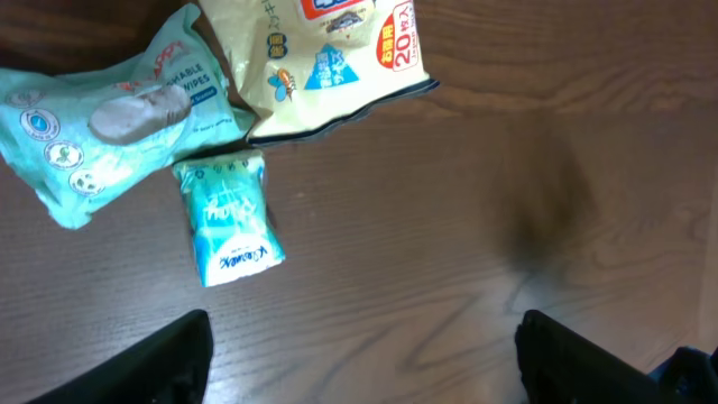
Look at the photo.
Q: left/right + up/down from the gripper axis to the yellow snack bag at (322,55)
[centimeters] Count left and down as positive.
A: 2.1, -5.7
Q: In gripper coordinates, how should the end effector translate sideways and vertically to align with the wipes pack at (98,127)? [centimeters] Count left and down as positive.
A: 12.1, -3.0
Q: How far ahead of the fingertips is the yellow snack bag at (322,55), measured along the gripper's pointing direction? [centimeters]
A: 14.4
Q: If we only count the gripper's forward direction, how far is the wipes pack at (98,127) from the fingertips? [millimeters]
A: 94
